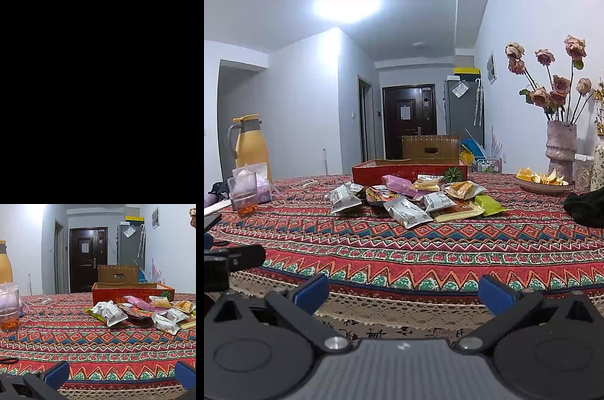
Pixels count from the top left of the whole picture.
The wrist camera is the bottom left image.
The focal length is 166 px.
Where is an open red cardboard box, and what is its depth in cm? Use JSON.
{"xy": [132, 291], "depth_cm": 62.1}
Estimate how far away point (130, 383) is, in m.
0.222
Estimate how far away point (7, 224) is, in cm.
220.7
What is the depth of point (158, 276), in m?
2.410
